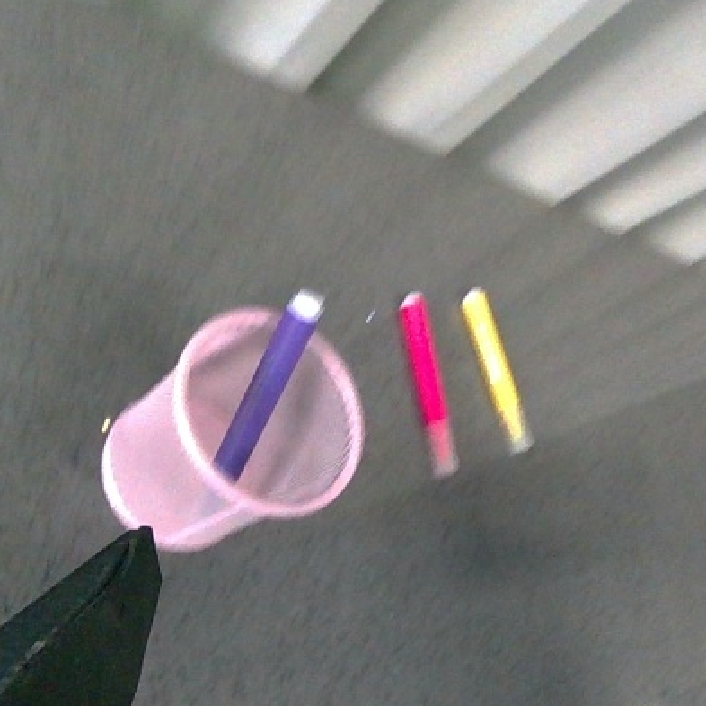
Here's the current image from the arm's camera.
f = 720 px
* **the purple pen at (297,322) observed depth:** 0.290 m
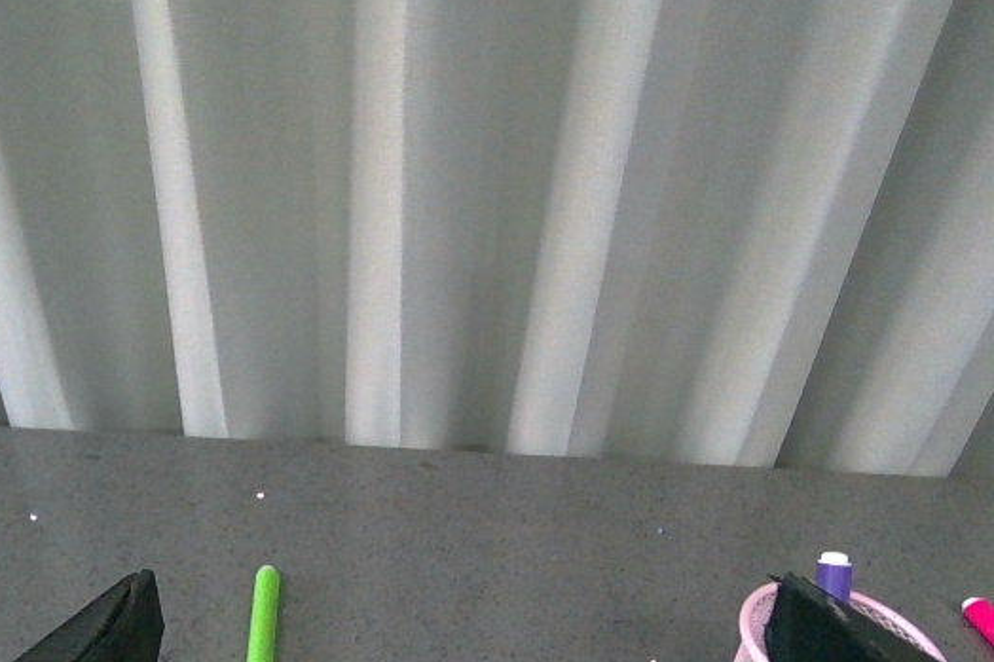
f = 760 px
* **the purple pen at (831,566) observed depth:** 0.368 m
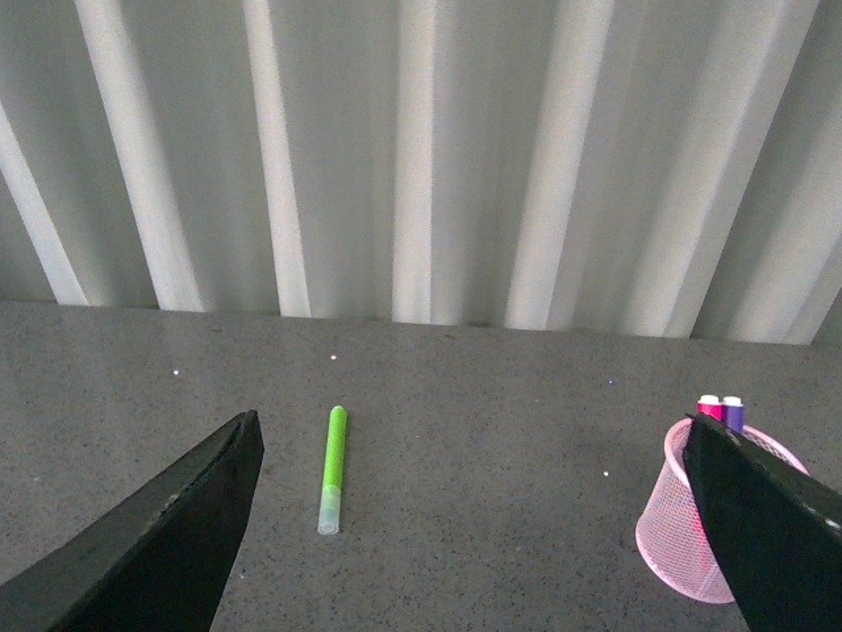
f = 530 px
* **the lime-green marker at (334,454) observed depth:** 0.458 m
